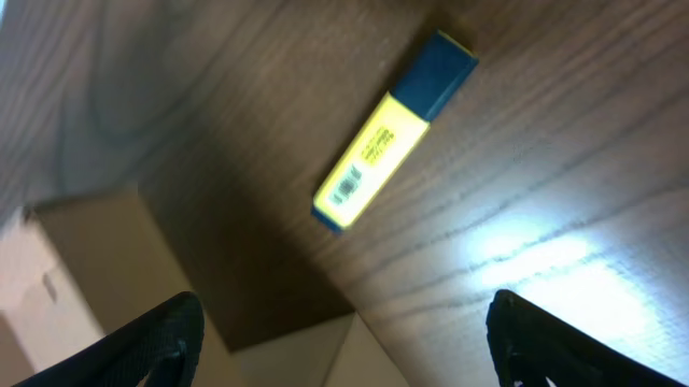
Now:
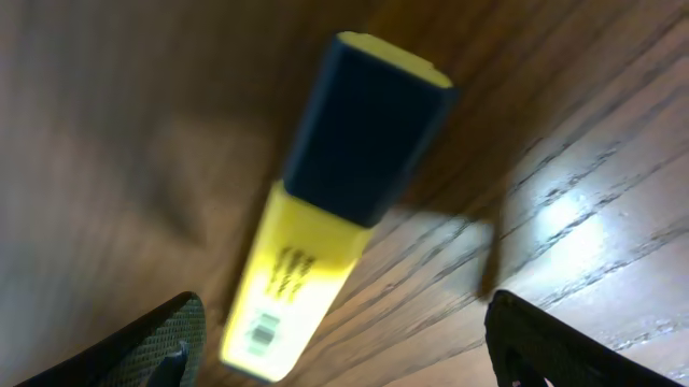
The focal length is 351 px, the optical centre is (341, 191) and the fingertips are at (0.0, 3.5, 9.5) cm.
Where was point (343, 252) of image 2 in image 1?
[410, 134]
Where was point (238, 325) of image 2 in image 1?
[336, 176]
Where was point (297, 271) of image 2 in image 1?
[381, 142]
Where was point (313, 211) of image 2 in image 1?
[402, 107]
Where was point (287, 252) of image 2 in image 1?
[380, 130]
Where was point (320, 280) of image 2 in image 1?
[392, 150]
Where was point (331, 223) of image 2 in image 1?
[409, 115]
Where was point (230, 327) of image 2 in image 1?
[331, 178]
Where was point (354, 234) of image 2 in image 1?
[419, 124]
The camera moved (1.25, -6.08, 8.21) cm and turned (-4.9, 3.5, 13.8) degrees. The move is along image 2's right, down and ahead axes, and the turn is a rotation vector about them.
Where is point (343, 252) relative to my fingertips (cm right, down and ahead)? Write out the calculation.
Same point in image 1: (410, 134)
Lens distortion: small
With the camera's turn undone = (410, 134) rotated by (4.9, -3.5, -13.8) degrees = (370, 91)
Parallax in y = 91 - 252 = -161 px
Pixels from centre = 91 - 191 = -100 px
Depth = (focal length * move down - pixels from centre * move ahead) / parallax = (351 * (-6.08) - (-100) * 8.21) / (-161) = (-2134.08 - (-821)) / (-161) = -1313.08 / (-161) = 8.2 cm
Right of the camera = (x - centre x) * depth / focal length = (343 - 341) * 8.2 / 351 = 0.0 cm
Down from the camera = (y - centre y) * depth / focal length = (252 - 191) * 8.2 / 351 = 1.4 cm
Offset = (right, down, depth) - fingertips = (0.0, 1.4, 8.2) - (0.0, 3.5, 9.5) = (0.0, -2.1, -1.3) cm
Between the fingers? no
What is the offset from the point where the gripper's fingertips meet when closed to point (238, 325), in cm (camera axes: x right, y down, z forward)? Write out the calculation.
Same point in image 1: (336, 176)
Lens distortion: small
With the camera's turn undone = (336, 176) rotated by (4.9, -3.5, -13.8) degrees = (307, 150)
Parallax in y = 150 - 325 = -175 px
Pixels from centre = 150 - 191 = -41 px
Depth = (focal length * move down - pixels from centre * move ahead) / parallax = (351 * (-6.08) - (-41) * 8.21) / (-175) = (-2134.08 - (-336.61)) / (-175) = -1797.47 / (-175) = 10.3 cm
Right of the camera = (x - centre x) * depth / focal length = (238 - 341) * 10.3 / 351 = -3.0 cm
Down from the camera = (y - centre y) * depth / focal length = (325 - 191) * 10.3 / 351 = 3.9 cm
Offset = (right, down, depth) - fingertips = (-3.0, 3.9, 10.3) - (0.0, 3.5, 9.5) = (-3.0, 0.4, 0.8) cm
Between the fingers? maybe
